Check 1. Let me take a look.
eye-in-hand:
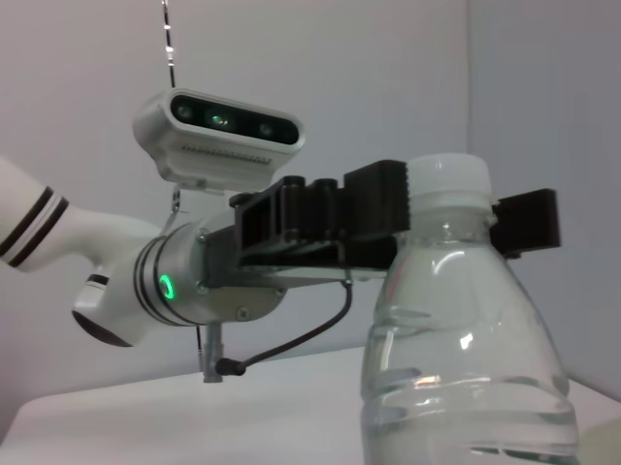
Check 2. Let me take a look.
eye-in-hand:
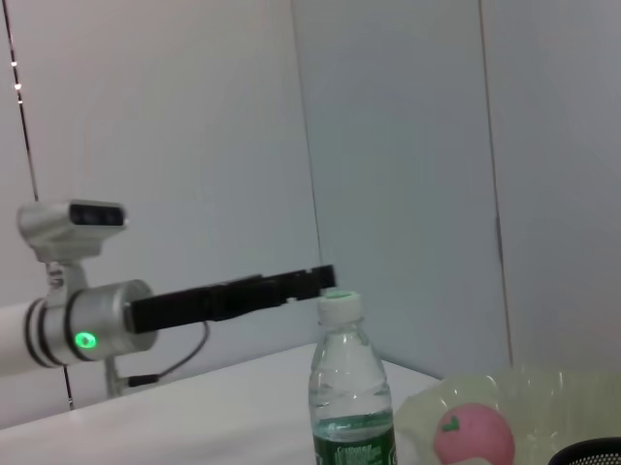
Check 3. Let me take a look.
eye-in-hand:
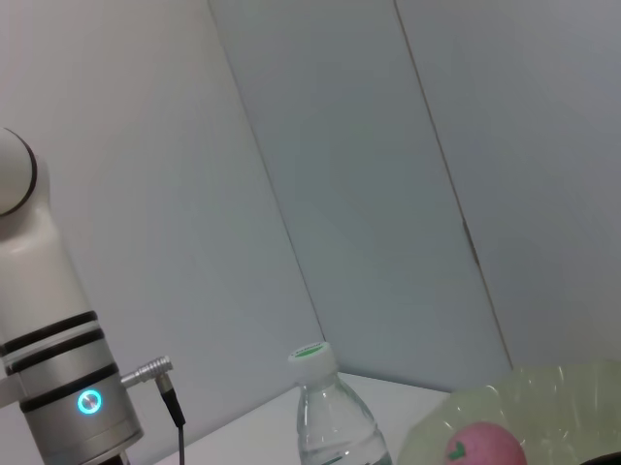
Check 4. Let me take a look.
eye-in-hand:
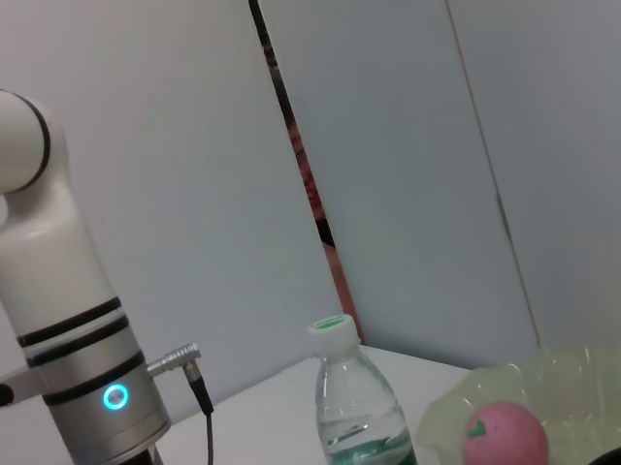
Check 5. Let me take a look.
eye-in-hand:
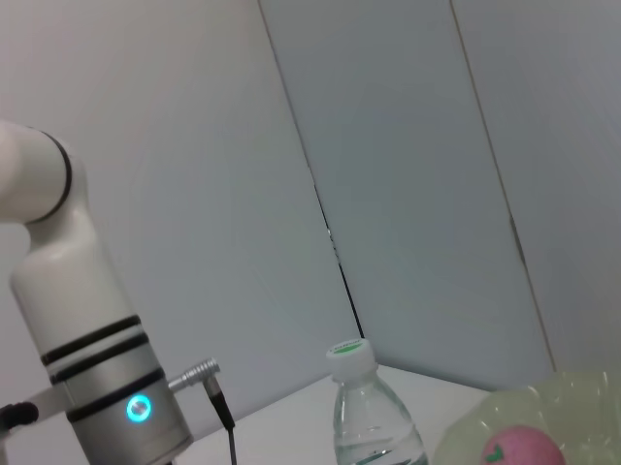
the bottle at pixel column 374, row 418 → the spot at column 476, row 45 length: 13.8 inches.
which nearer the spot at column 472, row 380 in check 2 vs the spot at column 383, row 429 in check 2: The spot at column 383, row 429 in check 2.
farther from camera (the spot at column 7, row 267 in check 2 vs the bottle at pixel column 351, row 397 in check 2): The spot at column 7, row 267 in check 2.
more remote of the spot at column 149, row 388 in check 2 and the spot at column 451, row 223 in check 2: The spot at column 149, row 388 in check 2.
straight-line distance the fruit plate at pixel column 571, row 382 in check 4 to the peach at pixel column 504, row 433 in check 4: 4.6 inches.
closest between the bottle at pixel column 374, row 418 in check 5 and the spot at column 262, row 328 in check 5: The bottle at pixel column 374, row 418 in check 5.
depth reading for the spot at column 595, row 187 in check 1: 23.8 inches.
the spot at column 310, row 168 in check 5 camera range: 35.8 inches.
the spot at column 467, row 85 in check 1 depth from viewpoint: 31.8 inches.
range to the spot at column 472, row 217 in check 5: 24.6 inches.
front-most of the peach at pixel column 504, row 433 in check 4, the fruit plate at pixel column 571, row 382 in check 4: The peach.
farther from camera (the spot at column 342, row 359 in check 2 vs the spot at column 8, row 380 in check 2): The spot at column 8, row 380 in check 2.
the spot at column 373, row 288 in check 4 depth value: 32.8 inches.
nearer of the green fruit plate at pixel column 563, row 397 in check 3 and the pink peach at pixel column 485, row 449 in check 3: The pink peach.
